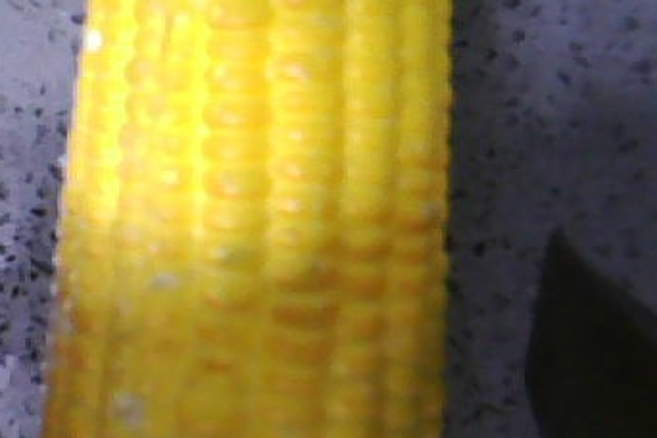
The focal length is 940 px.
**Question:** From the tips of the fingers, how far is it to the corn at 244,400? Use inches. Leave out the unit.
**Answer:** 0.5

